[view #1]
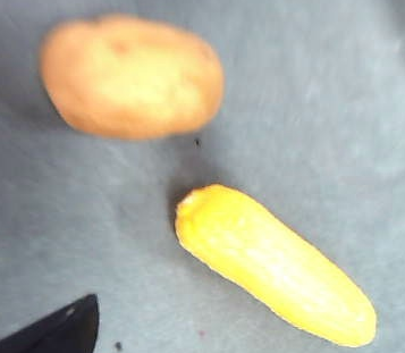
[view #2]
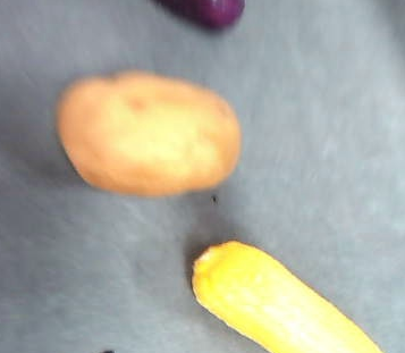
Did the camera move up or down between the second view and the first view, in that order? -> Down
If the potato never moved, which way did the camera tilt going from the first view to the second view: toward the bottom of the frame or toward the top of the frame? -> Toward the top of the frame
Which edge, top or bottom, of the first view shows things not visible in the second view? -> Bottom
